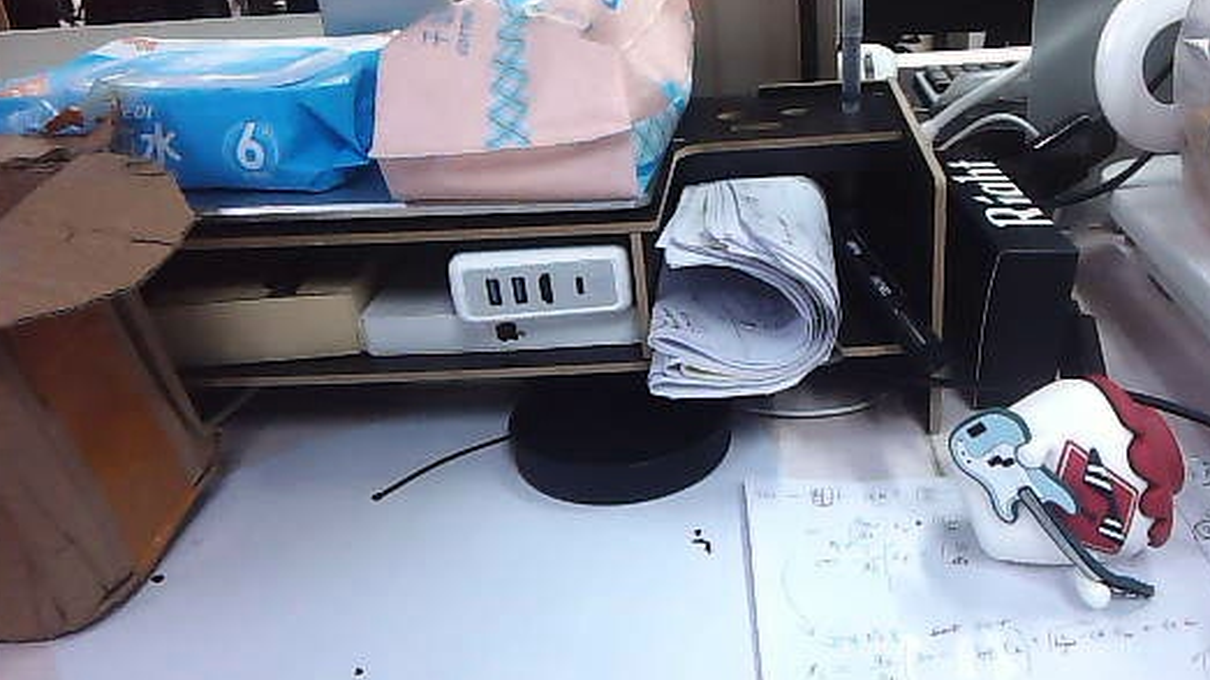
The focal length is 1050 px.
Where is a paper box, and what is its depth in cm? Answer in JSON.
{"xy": [98, 447], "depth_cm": 38.4}
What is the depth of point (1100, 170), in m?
0.650
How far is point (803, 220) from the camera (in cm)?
46.8
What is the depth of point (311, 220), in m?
0.449
